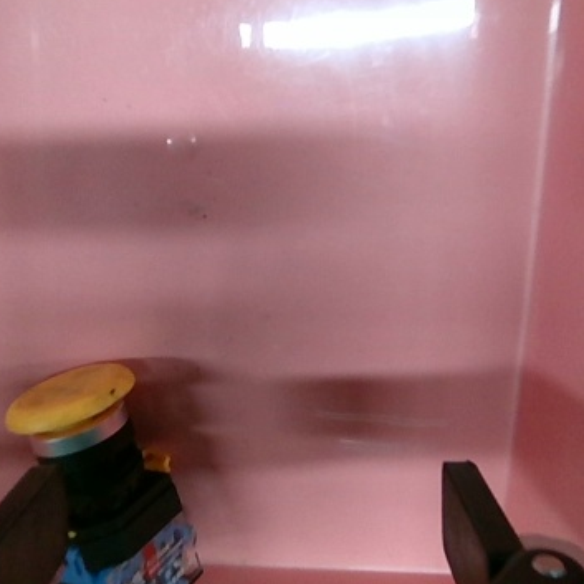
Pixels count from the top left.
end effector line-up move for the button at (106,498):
Left by 1.8 inches / down by 0.8 inches.
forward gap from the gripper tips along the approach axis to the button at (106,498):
0.9 inches.
